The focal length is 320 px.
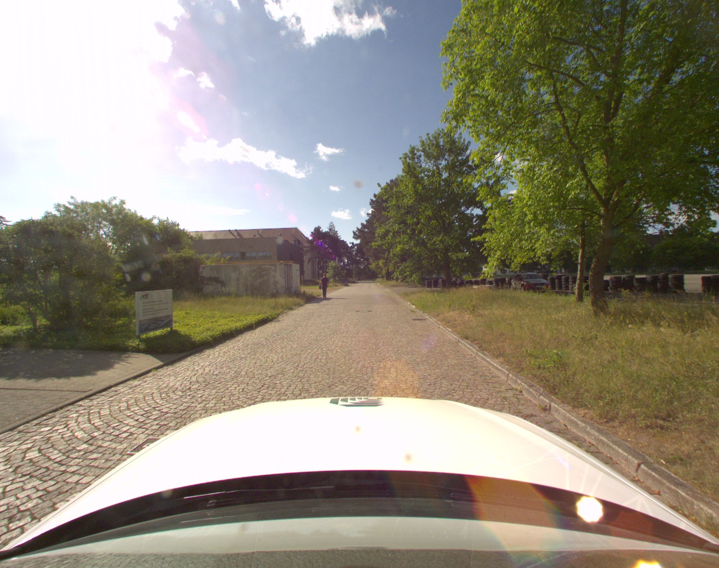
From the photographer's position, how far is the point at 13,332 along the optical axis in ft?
26.2

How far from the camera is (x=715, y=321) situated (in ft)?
17.2

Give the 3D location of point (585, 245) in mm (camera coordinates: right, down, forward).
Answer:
(7947, -1344, 11534)

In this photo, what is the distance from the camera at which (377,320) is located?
11549 millimetres

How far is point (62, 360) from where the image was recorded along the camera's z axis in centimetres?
592

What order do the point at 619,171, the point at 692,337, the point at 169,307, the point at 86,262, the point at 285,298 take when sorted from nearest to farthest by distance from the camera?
the point at 692,337
the point at 619,171
the point at 169,307
the point at 86,262
the point at 285,298

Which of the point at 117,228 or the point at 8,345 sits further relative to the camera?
the point at 117,228

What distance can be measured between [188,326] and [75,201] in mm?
19070

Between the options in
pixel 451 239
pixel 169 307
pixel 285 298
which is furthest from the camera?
pixel 451 239

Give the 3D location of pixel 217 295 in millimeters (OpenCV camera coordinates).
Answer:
(-8754, 726, 19681)

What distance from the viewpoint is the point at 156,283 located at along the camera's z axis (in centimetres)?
2057

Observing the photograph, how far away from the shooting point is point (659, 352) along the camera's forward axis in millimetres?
4910

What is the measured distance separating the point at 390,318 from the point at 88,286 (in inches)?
372

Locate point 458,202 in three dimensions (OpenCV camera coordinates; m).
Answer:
(6.36, -5.21, 20.86)

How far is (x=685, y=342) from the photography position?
16.1 feet

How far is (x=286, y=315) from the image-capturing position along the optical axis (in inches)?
538

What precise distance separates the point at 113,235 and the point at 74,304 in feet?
43.9

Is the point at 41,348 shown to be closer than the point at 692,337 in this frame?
No

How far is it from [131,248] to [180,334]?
17115 mm

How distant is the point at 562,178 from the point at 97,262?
12140 mm

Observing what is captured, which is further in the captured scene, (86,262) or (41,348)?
(86,262)

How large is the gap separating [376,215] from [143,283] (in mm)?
32489

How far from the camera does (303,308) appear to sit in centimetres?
1619
